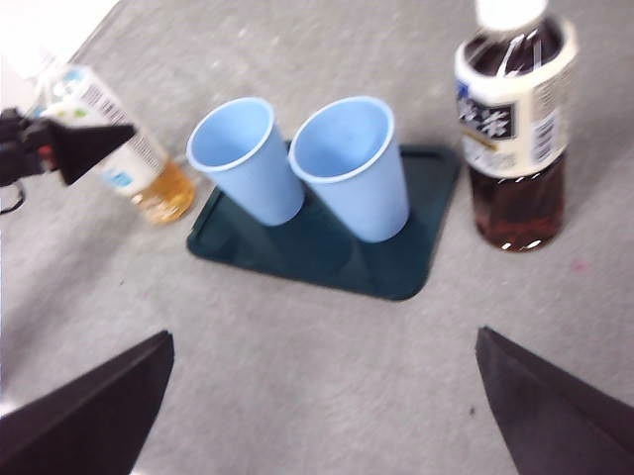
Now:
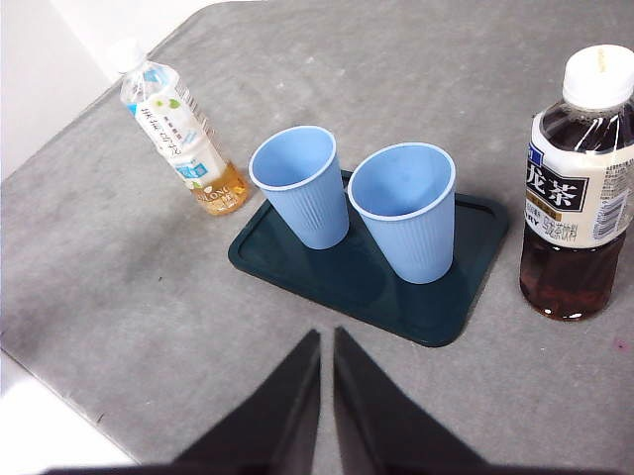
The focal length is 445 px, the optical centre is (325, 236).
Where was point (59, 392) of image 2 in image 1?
hidden
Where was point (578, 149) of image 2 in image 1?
[500, 74]
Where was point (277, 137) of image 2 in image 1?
[213, 114]
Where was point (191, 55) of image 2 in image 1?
[119, 48]
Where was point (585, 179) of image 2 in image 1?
[513, 103]
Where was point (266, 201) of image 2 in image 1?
[216, 187]
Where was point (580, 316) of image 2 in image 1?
[536, 244]
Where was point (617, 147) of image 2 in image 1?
[539, 65]
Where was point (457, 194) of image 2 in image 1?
[404, 145]
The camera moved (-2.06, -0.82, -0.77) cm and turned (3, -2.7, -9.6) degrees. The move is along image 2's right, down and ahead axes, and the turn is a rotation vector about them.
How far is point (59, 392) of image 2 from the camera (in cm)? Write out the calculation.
Same point in image 1: hidden, so can't triangulate
Depth ≈ 45.9 cm
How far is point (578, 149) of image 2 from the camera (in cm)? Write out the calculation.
Same point in image 1: (500, 74)
Lens distortion: small
With the camera's turn undone = (500, 74) rotated by (-3, 2.7, 9.6) degrees = (545, 130)
Disparity in x = 545 - 578 = -33 px
Pixels from centre = 545 - 325 = 220 px
Depth = (focal length × move right - pixels from centre × move ahead) / disparity = (445 × (-2.06) - 220 × (-0.77)) / (-33) = (-916.7 - (-169.4)) / (-33) = -747.3 / (-33) = 22.6 cm
